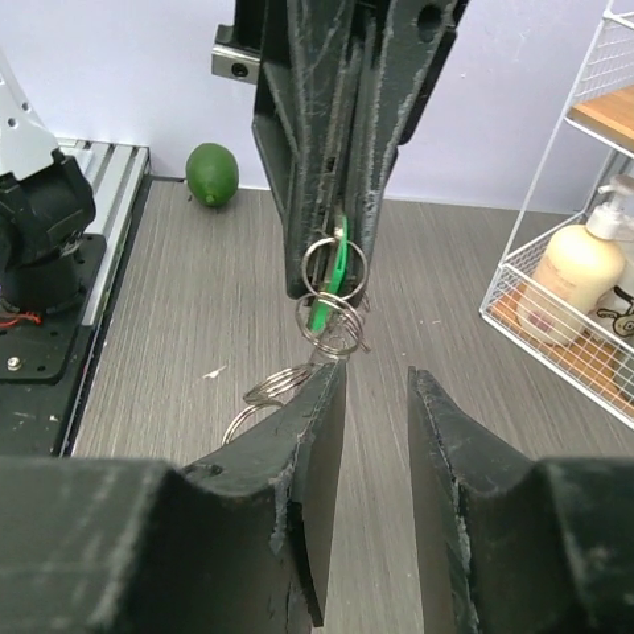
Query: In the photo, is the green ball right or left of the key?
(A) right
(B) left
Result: (B)
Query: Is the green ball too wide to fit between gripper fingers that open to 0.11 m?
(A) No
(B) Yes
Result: (A)
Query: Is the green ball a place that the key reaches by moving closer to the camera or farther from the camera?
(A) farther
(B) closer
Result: (A)
